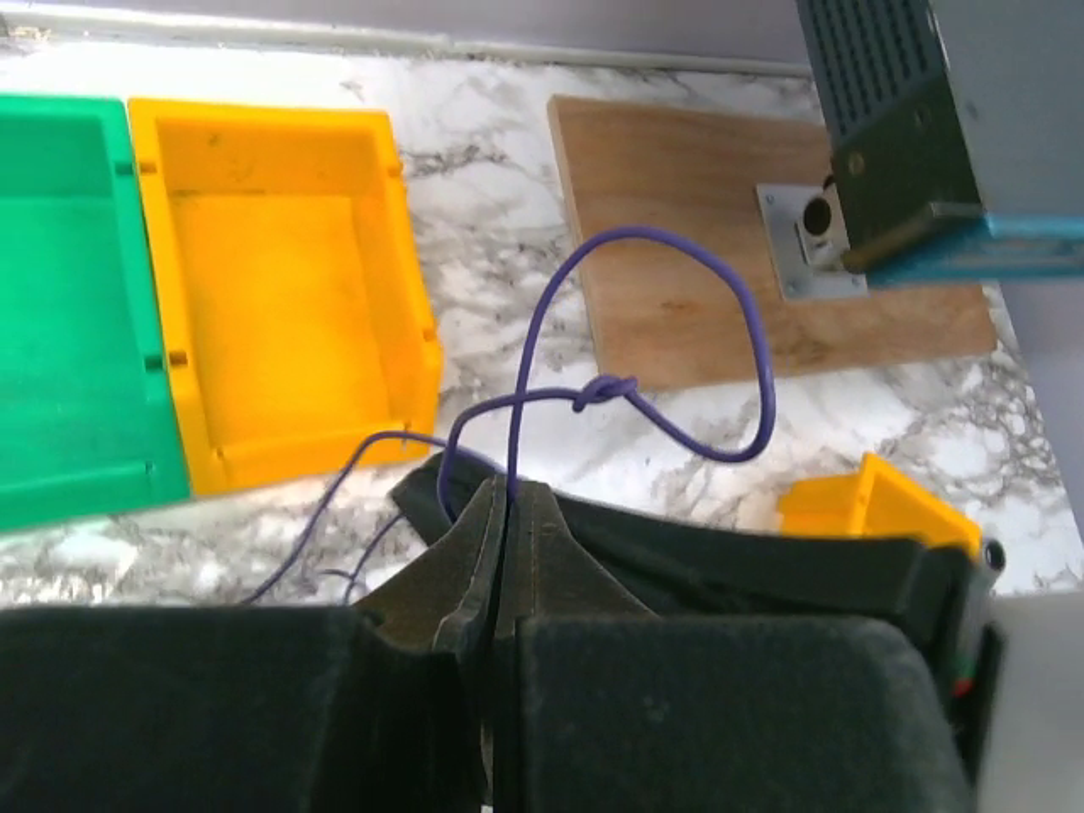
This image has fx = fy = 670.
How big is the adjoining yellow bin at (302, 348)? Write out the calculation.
Physical size ≈ 17.9 cm
Edges: (254, 109), (326, 469)
Apparent size = sqrt((326 - 254)^2 + (469 - 109)^2) = 367 px
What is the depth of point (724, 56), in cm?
57.6
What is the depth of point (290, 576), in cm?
35.8
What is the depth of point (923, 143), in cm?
18.1
